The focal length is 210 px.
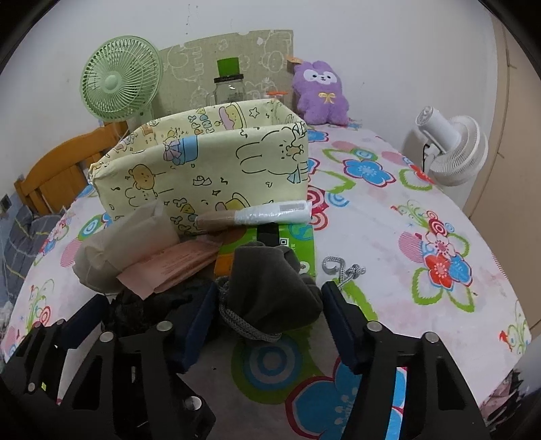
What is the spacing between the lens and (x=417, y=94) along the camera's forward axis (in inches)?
19.23

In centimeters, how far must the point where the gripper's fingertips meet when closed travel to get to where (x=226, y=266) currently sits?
3.5

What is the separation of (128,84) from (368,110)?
0.691 metres

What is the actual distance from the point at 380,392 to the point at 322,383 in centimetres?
7.4

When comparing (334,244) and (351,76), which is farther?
(351,76)

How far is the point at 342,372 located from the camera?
0.336ft

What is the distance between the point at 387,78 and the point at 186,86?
2.110 feet

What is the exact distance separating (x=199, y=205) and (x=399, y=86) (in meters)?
0.765

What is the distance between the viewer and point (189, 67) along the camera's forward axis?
16.97 inches

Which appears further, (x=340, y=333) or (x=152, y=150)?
(x=152, y=150)

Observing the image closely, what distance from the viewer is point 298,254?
14.6cm

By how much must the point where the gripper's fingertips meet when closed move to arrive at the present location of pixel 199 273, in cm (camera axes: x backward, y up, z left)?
(-3.3, 0.3, 5.8)

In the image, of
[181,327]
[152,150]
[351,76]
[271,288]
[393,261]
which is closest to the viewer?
[181,327]

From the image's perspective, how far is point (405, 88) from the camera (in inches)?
18.90

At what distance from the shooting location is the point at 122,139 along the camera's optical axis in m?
0.501

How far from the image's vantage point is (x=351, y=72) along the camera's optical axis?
46.7 cm

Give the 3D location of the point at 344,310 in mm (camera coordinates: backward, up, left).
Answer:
(-85, -36, -34)

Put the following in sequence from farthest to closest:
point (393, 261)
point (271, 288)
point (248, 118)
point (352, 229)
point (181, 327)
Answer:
point (248, 118), point (352, 229), point (393, 261), point (271, 288), point (181, 327)

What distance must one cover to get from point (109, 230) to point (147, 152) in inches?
2.54

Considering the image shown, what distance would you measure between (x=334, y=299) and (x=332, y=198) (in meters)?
0.155

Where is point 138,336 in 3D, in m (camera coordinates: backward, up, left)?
(-0.067, -0.044, 0.055)

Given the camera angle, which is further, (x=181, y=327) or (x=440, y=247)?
(x=440, y=247)

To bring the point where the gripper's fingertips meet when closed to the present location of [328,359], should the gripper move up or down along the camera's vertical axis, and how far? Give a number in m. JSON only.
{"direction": "down", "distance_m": 0.044}

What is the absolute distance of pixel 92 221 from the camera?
242 millimetres

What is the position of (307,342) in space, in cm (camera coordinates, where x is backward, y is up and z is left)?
(-12.0, -7.2, -2.5)

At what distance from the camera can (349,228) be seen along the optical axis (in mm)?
192

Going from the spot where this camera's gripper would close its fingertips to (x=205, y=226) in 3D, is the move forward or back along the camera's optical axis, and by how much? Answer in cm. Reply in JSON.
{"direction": "forward", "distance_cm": 3.3}
